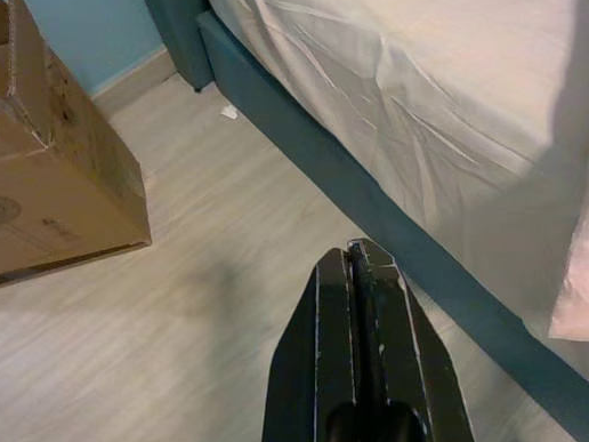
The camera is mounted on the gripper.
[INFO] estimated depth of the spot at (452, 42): 46 centimetres
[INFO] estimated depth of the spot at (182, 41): 87 centimetres
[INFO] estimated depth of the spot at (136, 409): 74 centimetres
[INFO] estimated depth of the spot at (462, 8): 48 centimetres
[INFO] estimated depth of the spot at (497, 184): 44 centimetres
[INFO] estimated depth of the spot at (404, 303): 8 centimetres
